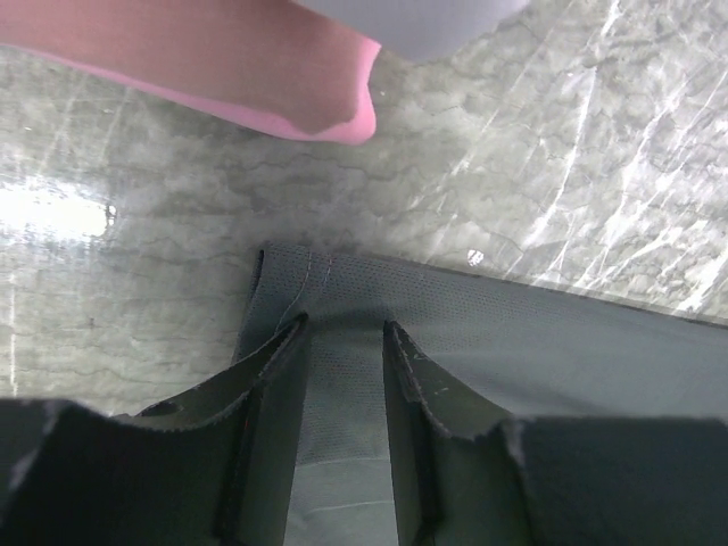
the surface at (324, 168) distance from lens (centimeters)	13.2
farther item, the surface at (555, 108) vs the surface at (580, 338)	surface at (580, 338)
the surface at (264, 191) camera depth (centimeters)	12.9
